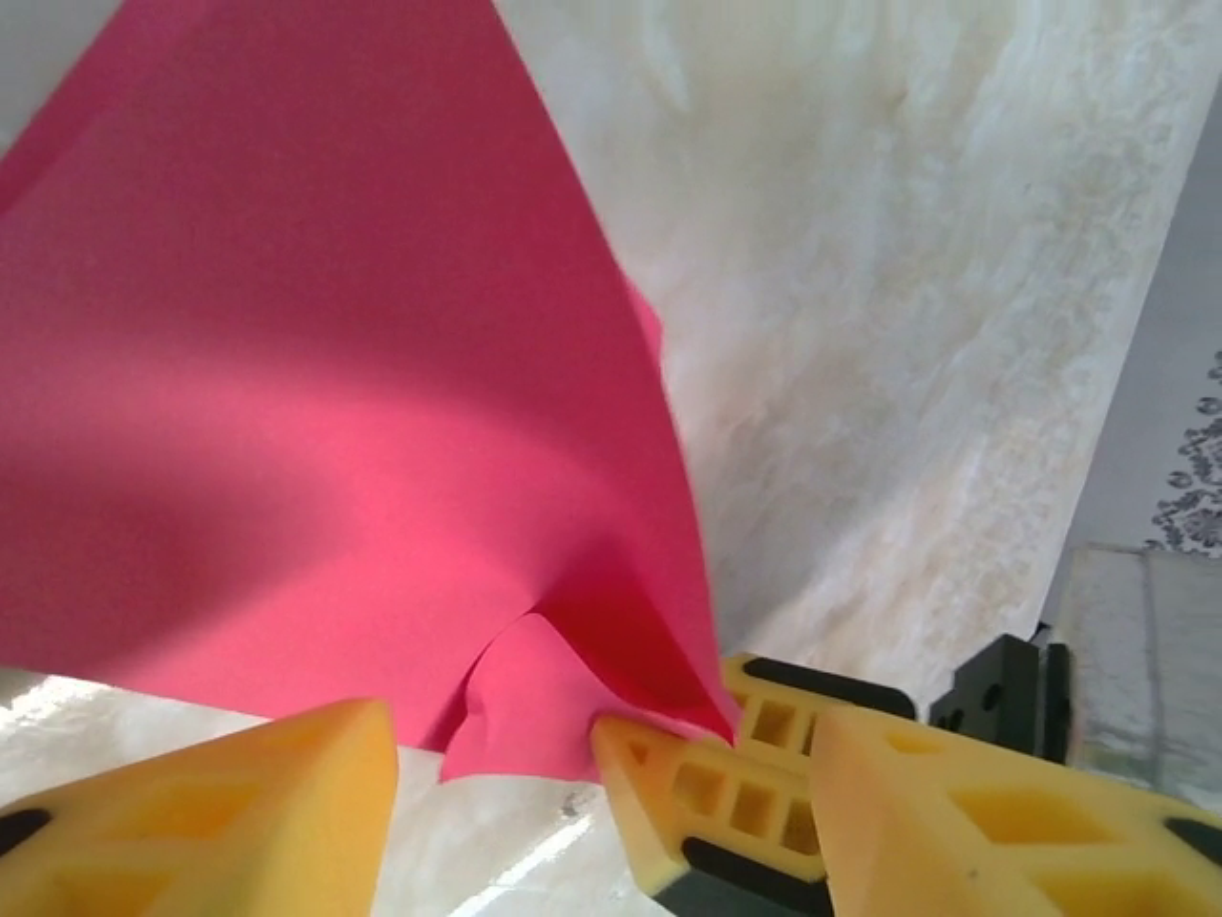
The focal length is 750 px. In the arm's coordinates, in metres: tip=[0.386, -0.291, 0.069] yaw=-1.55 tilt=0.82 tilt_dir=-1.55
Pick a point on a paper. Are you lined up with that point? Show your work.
Paper: pixel (337, 438)
Spot straight below the gripper: (392, 583)
Error right in the image ≈ -0.005 m
Error up in the image ≈ 0.027 m
Image right, in the arm's axes = (cos(yaw), sin(yaw)) = (cos(-1.55), sin(-1.55)) = (0.021, -1.000)
Image up, in the arm's axes = (-sin(yaw), cos(yaw)) = (1.000, 0.021)
Move = error right · image right + error up · image up = -0.005 · (0.021, -1.000) + 0.027 · (1.000, 0.021) = (0.027, 0.006) m
Goal = tip + move = (0.386, -0.291) + (0.027, 0.006) = (0.413, -0.285) m
Length of the move = √(0.027² + 0.006²) = 0.028 m
Lined up (within 0.02 m)? 0.028 ≥ 0.02, so no
